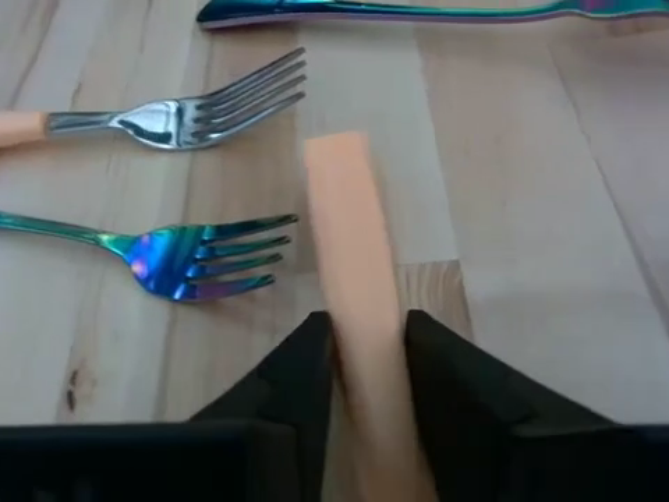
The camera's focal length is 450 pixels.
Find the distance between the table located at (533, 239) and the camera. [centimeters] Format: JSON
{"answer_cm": 9.0}

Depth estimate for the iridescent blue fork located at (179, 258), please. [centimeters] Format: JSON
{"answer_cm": 9.8}

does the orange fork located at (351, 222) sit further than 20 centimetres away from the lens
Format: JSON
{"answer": false}

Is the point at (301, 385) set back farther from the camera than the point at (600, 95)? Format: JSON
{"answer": false}

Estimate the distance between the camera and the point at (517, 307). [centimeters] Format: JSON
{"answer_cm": 8.5}

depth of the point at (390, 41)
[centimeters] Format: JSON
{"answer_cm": 12.0}

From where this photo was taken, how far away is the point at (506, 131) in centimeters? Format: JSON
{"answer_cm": 10.2}

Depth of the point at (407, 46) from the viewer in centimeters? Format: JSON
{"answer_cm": 11.8}

